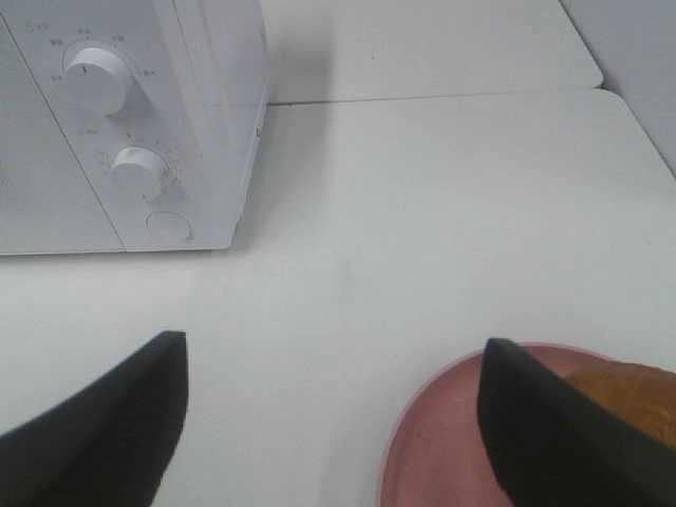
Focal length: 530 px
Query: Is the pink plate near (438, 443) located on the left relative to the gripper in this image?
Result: No.
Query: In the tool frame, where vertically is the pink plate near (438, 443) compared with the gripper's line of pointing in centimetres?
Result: 16 down
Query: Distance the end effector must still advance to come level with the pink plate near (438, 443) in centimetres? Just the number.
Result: 15
